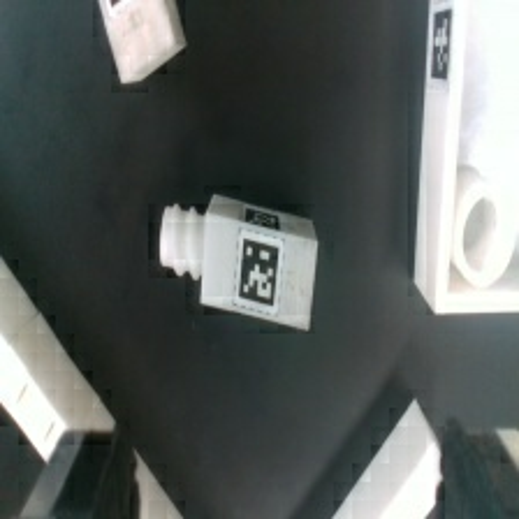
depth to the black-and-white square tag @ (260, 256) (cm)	20.1
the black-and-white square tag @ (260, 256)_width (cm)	2.3
